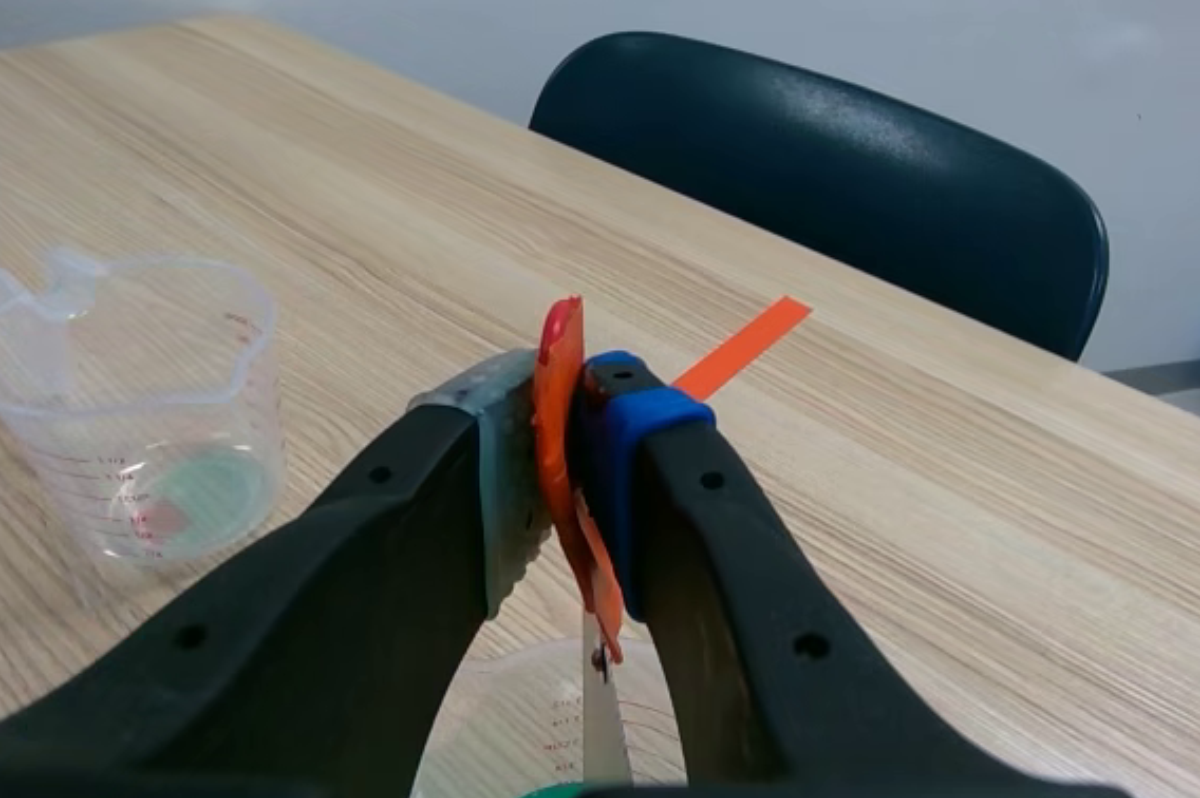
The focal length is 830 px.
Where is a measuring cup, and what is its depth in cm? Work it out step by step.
Location: (125, 374)
Opposite edges: (121, 260), (121, 556)
Size in the image = 556 - 260 = 296 px
Real size ~ 10.9 cm
Distance = focal length * real size / size in the image = 830 * 10.9 / 296 = 30.6 cm
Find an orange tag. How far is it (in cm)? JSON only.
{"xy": [548, 423], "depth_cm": 11.0}
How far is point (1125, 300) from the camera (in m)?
1.459
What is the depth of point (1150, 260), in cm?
140.4
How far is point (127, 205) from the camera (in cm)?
50.7
